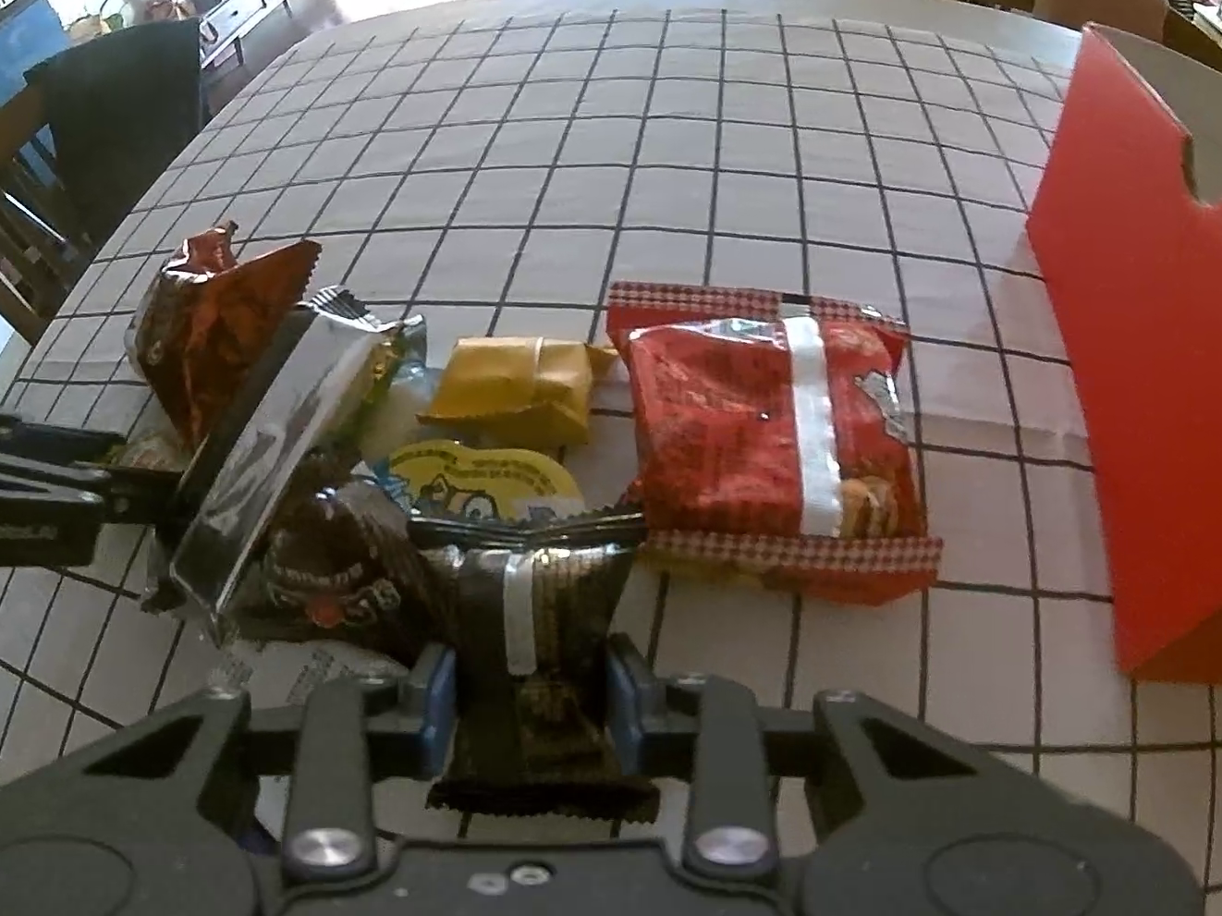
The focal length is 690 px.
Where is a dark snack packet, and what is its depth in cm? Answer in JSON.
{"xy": [529, 595], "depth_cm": 12.0}
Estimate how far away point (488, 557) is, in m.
0.12
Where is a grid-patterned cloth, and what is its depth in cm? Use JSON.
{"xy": [478, 165], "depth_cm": 30.7}
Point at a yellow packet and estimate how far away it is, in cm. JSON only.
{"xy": [524, 391], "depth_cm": 20.2}
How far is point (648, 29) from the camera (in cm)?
36.4
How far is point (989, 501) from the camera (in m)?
0.18
